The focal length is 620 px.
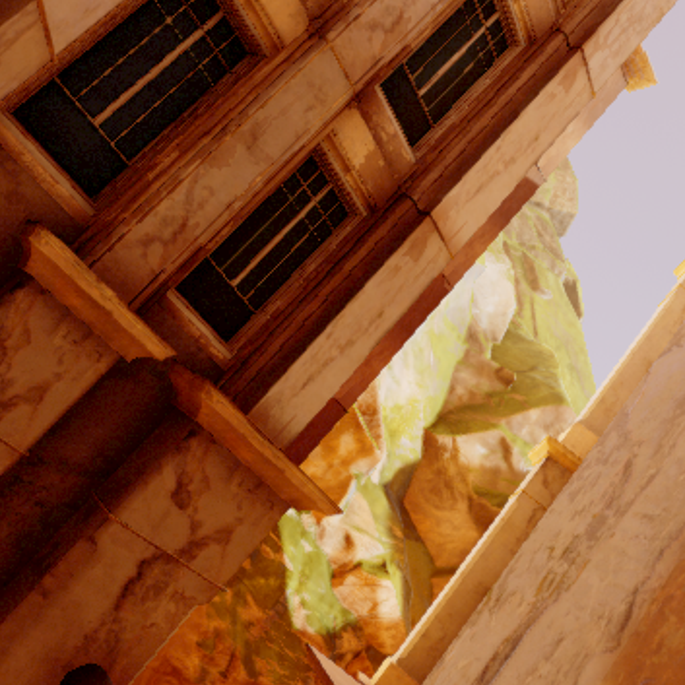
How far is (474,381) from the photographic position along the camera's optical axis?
2430cm

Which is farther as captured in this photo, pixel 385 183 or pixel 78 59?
pixel 385 183

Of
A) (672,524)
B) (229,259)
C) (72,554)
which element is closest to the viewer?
(672,524)

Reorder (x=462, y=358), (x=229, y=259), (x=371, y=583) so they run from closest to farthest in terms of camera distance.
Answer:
(x=229, y=259)
(x=371, y=583)
(x=462, y=358)

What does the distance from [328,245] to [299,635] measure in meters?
10.6

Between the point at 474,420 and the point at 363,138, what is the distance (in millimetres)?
16177

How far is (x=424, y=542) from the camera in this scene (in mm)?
20579

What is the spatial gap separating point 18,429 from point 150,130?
3.48 metres

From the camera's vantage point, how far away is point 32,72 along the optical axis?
5.45 meters

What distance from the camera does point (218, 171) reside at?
7.37 metres

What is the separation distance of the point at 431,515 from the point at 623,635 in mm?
17164

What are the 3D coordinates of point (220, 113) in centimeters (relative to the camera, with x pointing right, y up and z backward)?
(-130, 245, -742)

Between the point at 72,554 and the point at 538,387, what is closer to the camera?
the point at 72,554

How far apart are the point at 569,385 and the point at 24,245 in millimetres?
33112

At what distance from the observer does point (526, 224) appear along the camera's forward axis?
40213 mm

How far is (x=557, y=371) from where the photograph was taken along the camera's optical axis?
29.0 m

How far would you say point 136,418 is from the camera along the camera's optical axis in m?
7.51

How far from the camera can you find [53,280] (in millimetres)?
6363

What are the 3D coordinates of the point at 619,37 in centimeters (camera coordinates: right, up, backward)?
(457, 487, -1057)

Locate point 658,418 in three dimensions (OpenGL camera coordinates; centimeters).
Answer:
(333, -81, -621)

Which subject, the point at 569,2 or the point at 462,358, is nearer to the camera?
the point at 569,2

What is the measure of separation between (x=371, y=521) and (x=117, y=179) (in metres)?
13.0

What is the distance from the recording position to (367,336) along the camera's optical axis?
8741 mm
